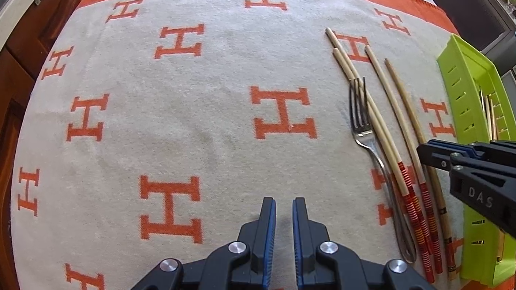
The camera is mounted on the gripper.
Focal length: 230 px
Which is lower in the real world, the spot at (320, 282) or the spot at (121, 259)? It's the spot at (121, 259).
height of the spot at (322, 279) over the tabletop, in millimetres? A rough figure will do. It's 77 mm up.
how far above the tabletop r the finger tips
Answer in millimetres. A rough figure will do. The drop is 19 mm.
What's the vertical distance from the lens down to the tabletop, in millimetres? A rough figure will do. It's 151 mm up.
